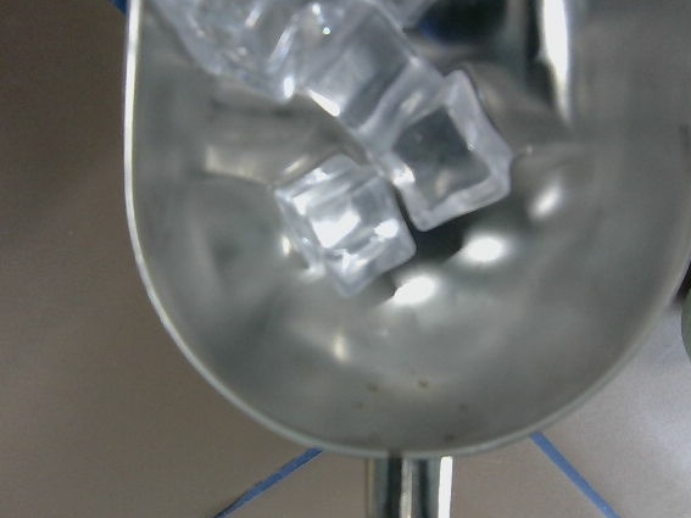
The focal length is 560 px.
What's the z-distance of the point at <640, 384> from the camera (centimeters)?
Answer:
45 cm.
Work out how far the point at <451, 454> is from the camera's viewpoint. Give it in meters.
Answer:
0.12 m.
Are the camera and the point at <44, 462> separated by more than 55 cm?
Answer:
No.
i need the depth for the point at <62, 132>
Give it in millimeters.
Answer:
262 mm.
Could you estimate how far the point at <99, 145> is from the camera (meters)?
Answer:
0.27 m.
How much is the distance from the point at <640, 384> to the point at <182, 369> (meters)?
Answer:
0.35 m.
